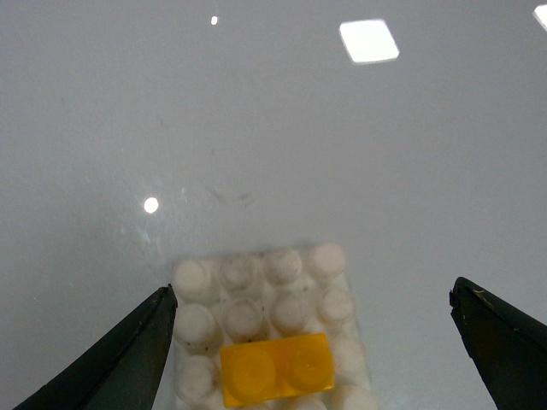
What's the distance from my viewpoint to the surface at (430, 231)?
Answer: From where the picture was taken, the surface at (430, 231) is about 276 millimetres away.
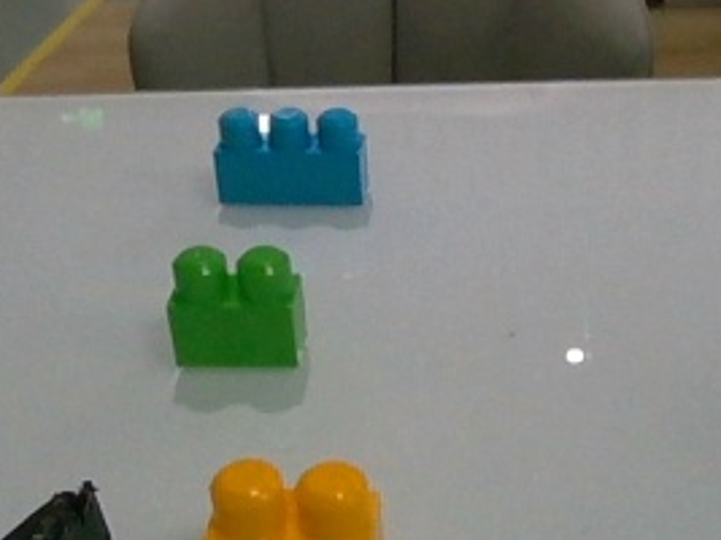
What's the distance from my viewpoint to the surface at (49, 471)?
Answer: From where the picture was taken, the surface at (49, 471) is about 503 millimetres away.
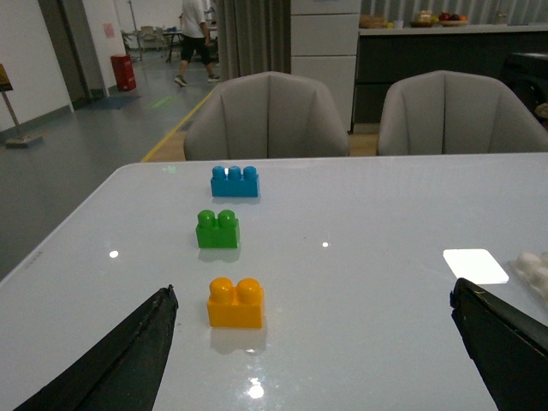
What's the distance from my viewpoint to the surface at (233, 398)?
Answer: From where the picture was taken, the surface at (233, 398) is about 339 millimetres away.
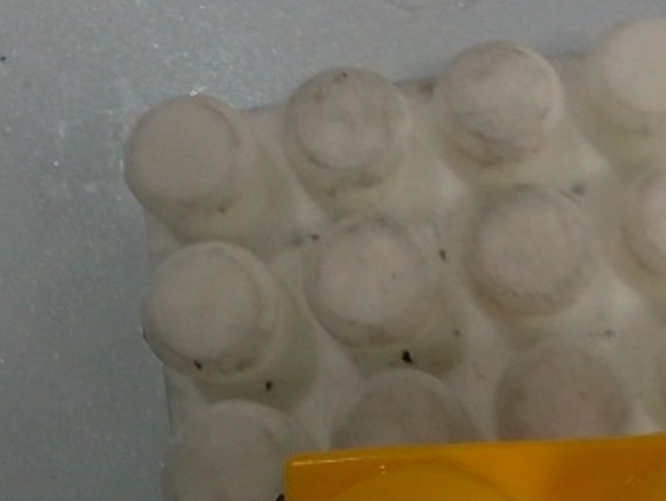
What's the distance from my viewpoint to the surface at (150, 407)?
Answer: From where the picture was taken, the surface at (150, 407) is about 181 millimetres away.
